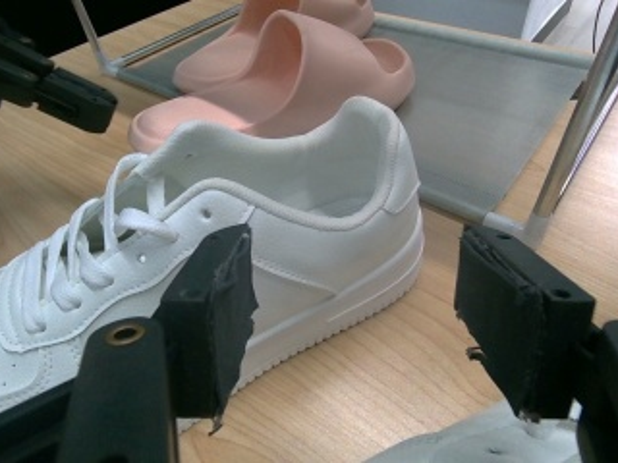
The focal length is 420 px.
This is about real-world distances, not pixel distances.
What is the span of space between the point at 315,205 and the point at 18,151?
1.015 feet

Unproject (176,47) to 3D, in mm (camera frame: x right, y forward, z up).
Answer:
(-163, 521, 228)

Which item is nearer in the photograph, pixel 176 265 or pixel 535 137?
pixel 176 265

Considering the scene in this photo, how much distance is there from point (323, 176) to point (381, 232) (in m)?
0.063

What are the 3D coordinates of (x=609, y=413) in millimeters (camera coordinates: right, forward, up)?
(47, 64, -28)

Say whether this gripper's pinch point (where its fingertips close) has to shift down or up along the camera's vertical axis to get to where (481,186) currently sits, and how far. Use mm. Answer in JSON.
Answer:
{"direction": "up", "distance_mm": 39}

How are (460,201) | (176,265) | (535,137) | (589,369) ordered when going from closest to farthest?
(589,369), (176,265), (460,201), (535,137)

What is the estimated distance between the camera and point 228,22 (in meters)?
0.566

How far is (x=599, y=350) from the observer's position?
6.7 cm

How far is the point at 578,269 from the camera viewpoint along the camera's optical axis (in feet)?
0.799

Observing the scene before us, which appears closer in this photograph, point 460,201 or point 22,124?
point 460,201

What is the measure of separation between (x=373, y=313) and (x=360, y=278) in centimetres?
3.8

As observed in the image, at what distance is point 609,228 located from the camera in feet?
0.860

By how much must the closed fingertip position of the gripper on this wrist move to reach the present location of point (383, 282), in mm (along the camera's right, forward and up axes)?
(27, 106, -20)

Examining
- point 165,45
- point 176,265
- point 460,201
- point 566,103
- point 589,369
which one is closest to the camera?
point 589,369

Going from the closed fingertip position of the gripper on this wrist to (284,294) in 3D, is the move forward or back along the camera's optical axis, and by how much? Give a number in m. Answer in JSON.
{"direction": "forward", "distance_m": 0.073}

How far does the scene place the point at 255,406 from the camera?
207 mm

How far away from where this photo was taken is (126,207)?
191mm

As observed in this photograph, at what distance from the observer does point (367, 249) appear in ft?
0.635

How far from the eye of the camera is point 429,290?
0.244 m

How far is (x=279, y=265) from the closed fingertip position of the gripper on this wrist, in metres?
0.069

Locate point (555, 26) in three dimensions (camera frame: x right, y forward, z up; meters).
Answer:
(1.152, 1.919, 0.964)

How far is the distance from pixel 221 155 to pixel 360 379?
13.2 cm

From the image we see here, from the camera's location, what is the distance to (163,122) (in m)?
0.309

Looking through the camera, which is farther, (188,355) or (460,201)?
(460,201)

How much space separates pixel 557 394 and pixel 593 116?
6.63 inches

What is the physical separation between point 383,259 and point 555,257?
0.122 metres
